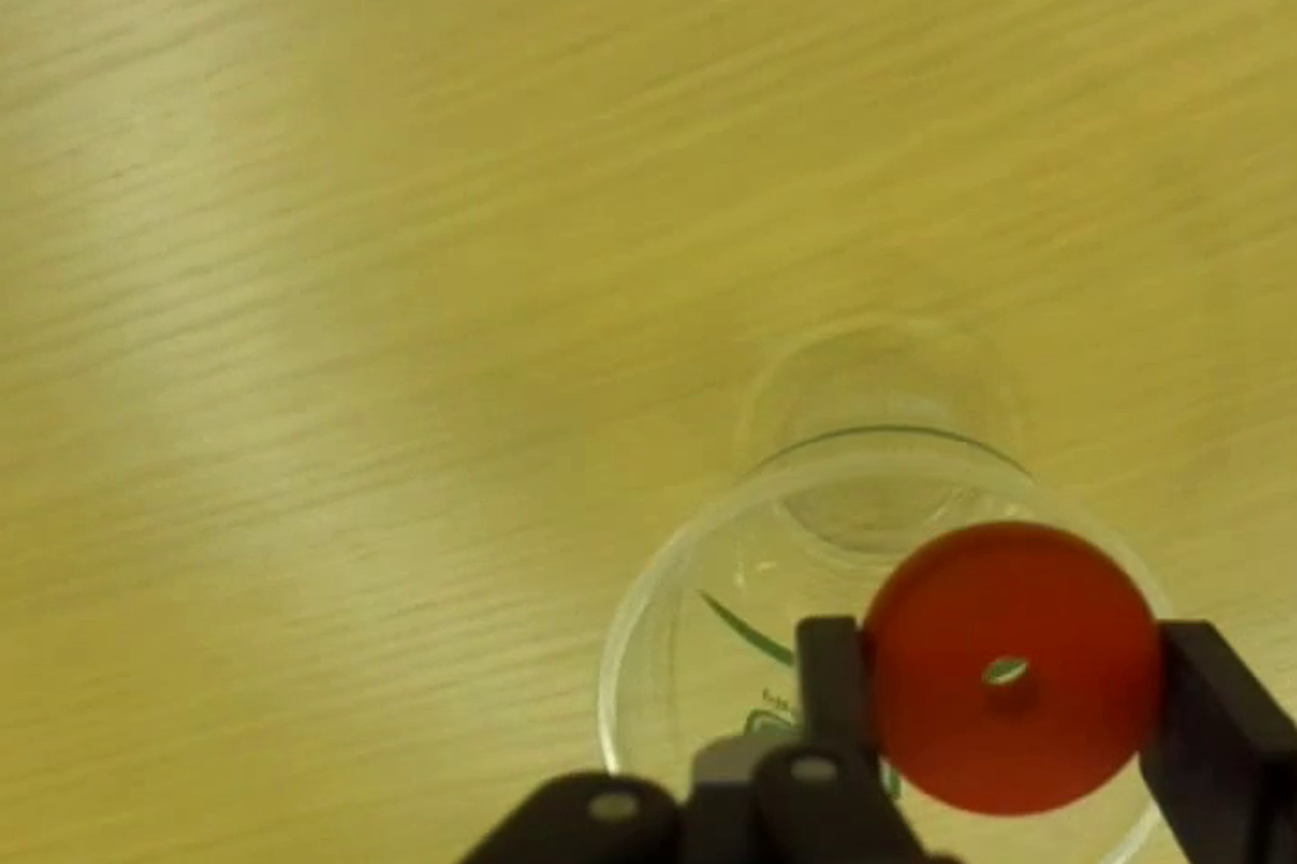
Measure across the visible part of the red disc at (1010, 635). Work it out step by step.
Actual size ~ 3.6 cm
Edges: (999, 524), (1029, 815)
Apparent size = sqrt((1029 - 999)**2 + (815 - 524)**2) = 293 px
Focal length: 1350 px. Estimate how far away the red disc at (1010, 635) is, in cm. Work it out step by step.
Depth = focal length * actual size / apparent size = 1350 * 3.6 / 293 = 16.6 cm
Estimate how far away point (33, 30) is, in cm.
28.0
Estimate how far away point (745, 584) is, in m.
0.32
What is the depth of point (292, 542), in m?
0.33
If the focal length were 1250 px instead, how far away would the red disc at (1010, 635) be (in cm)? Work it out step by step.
Depth = focal length * actual size / apparent size = 1250 * 3.6 / 293 = 15.4 cm
